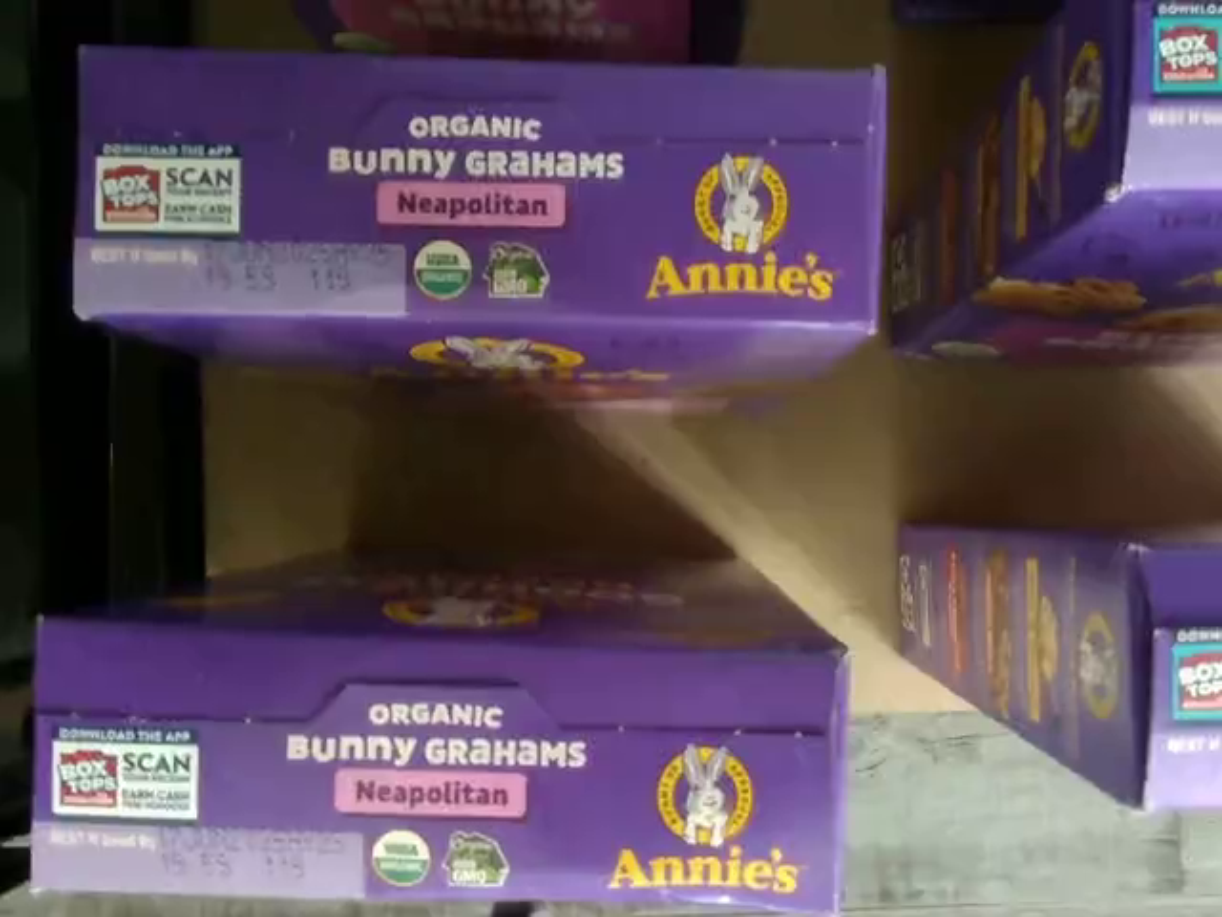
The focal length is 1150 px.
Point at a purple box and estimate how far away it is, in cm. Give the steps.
Position in the image: (638, 230)
Endpoints: (79, 213), (878, 236)
Size in pixels = √((878 - 79)² + (236 - 213)²) = 799 px
Actual size ≈ 13.5 cm
Distance = focal length × actual size / size in pixels = 1150 × 13.5 / 799 = 19.4 cm
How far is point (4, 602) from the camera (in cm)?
31.0
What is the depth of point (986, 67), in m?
0.39
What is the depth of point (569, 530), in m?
0.40
